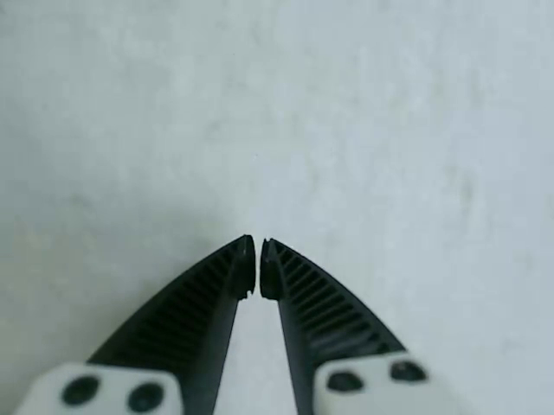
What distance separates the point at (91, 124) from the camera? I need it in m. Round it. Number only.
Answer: 0.14
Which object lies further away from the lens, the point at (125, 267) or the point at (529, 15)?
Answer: point at (529, 15)
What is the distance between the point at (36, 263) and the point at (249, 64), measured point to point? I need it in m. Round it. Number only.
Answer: 0.10
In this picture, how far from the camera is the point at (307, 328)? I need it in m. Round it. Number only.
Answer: 0.09
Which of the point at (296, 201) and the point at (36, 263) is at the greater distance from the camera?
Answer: point at (296, 201)
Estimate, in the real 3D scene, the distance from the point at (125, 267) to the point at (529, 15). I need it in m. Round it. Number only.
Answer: 0.22
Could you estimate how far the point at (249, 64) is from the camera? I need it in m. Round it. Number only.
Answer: 0.15
